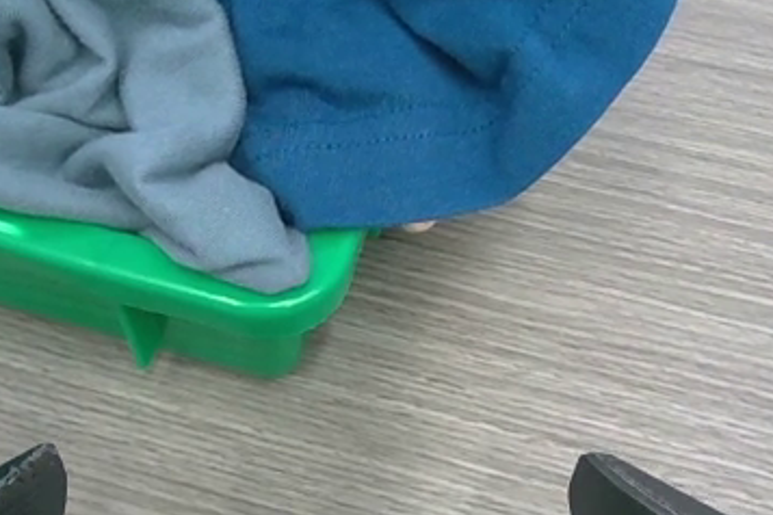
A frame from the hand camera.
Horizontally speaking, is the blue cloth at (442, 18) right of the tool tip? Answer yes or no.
Yes.
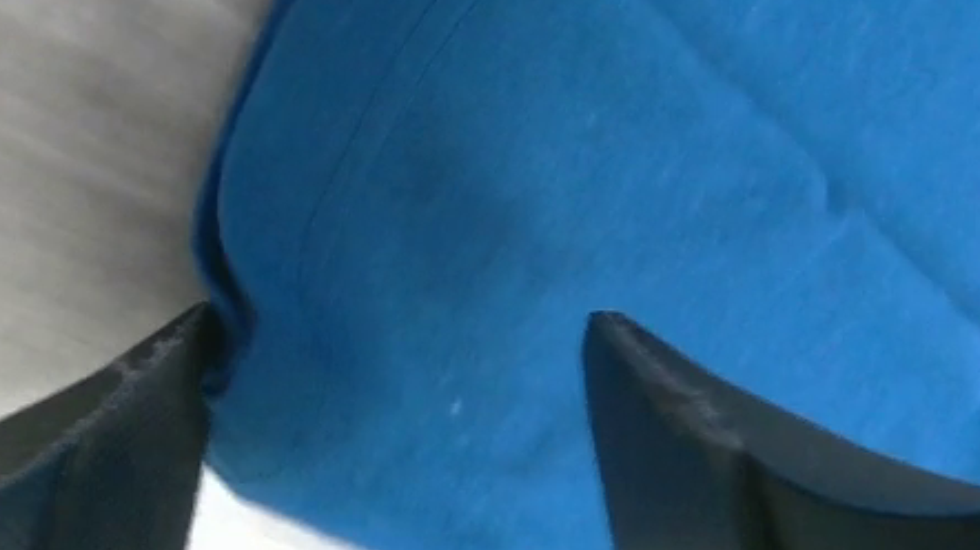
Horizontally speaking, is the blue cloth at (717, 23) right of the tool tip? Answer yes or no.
Yes.
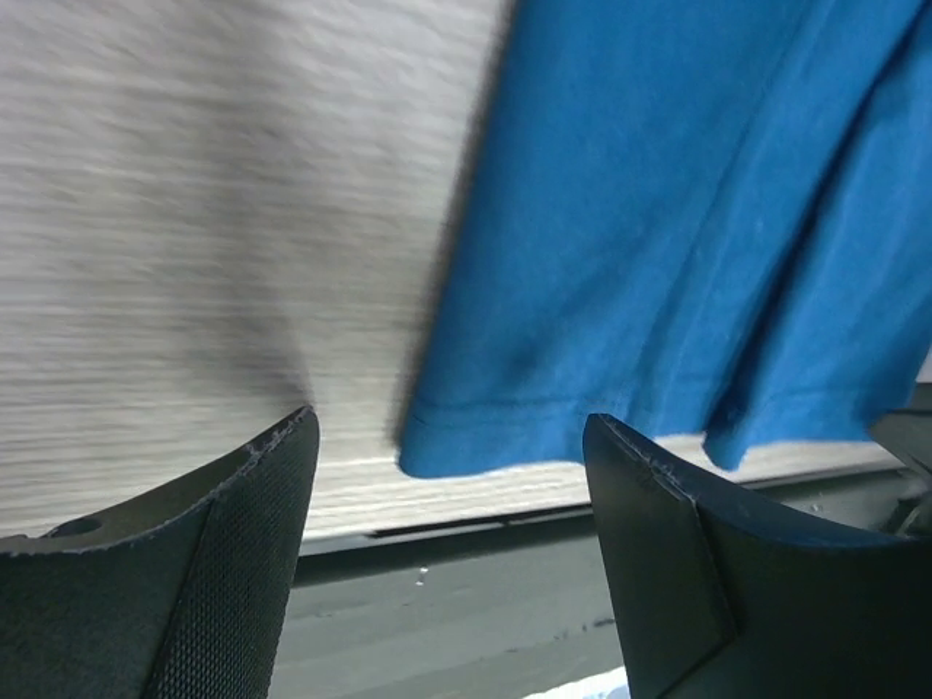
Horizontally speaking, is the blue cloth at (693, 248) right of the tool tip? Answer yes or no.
Yes.
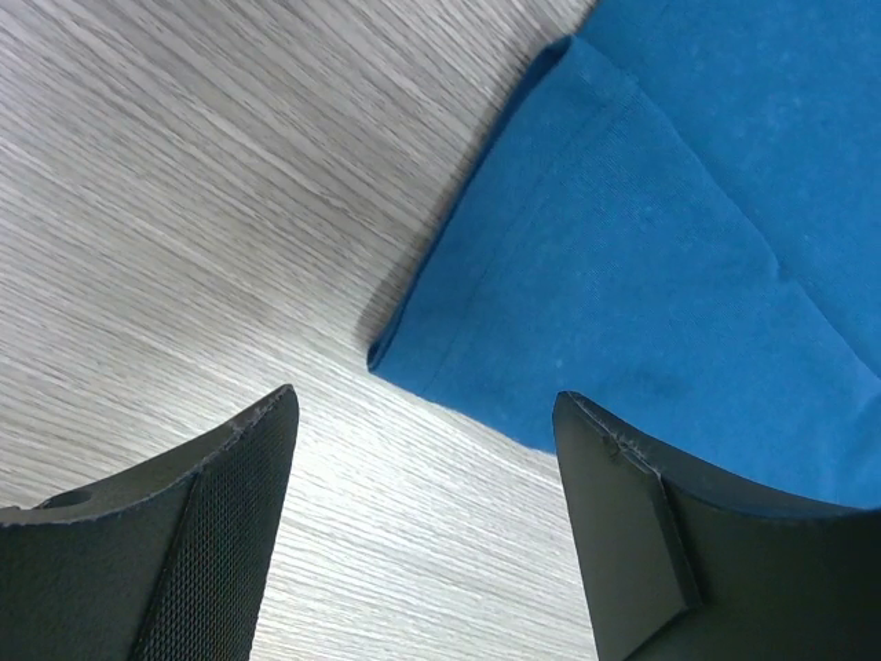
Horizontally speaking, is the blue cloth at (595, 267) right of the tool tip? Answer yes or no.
Yes.
